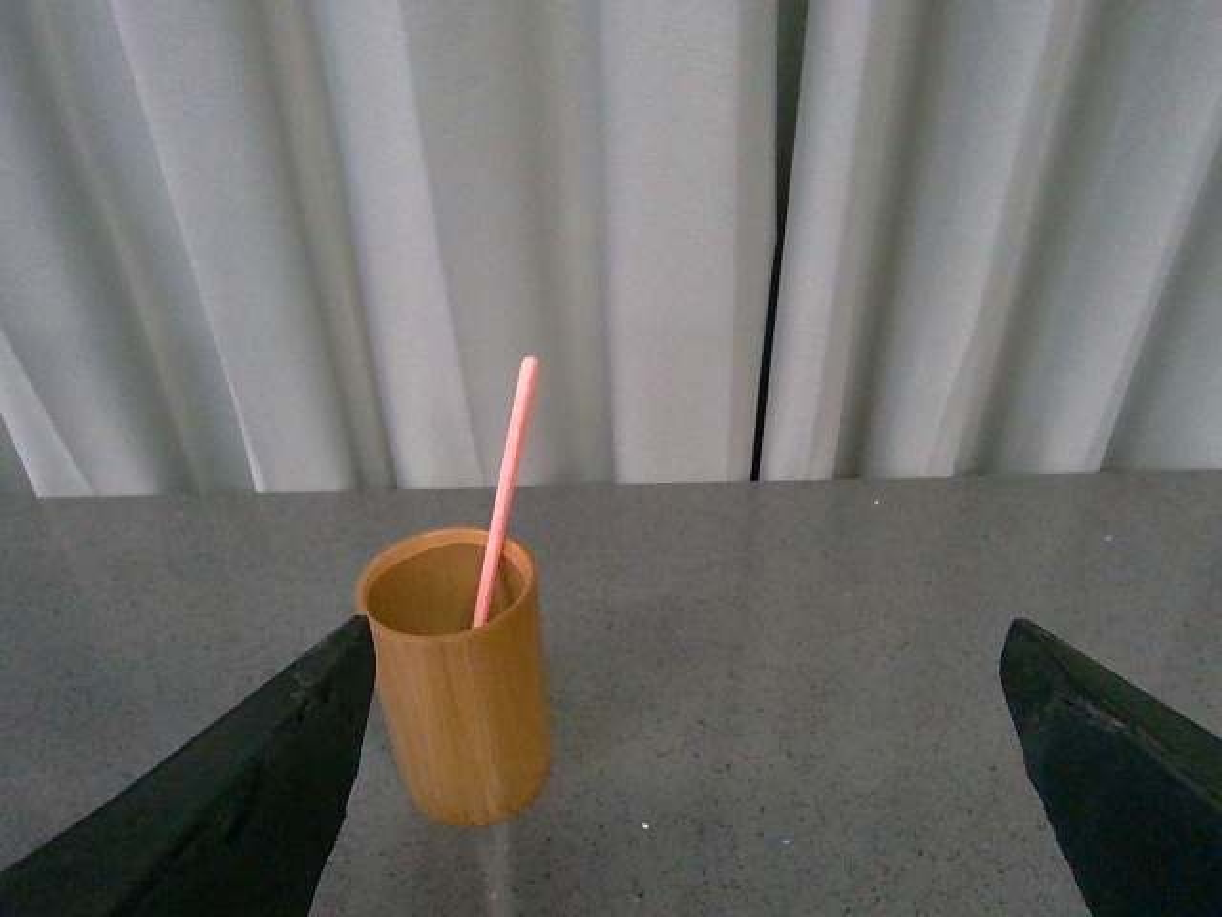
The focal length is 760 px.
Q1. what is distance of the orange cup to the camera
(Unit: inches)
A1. 12.9 inches.

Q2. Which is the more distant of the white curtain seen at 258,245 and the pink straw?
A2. The white curtain.

